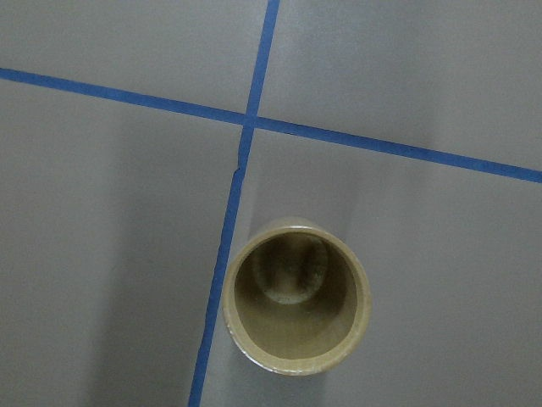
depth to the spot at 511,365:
13.4 in
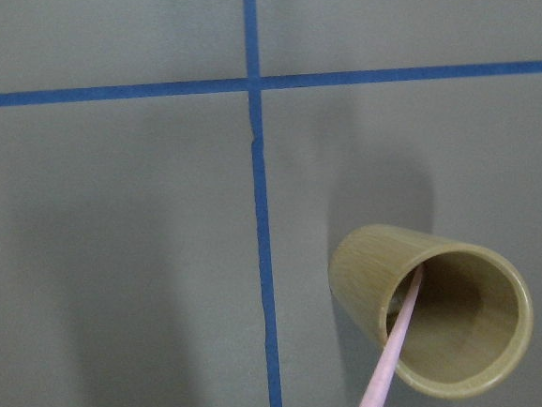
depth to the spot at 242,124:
13.4 in
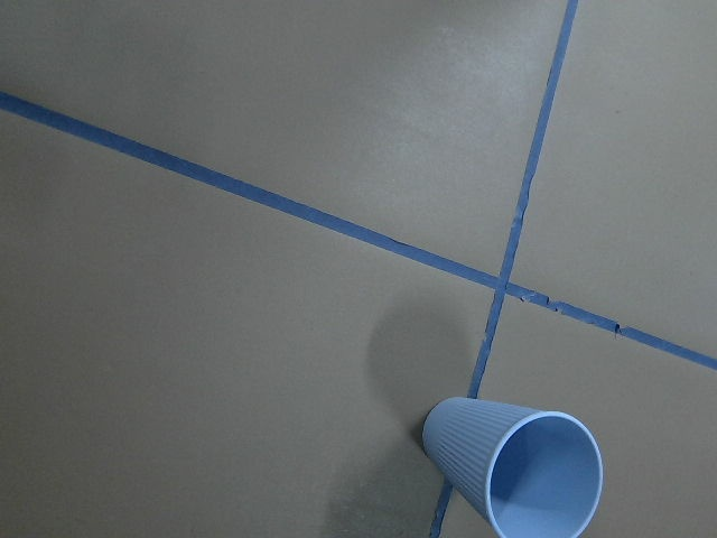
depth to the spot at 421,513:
15.5 in
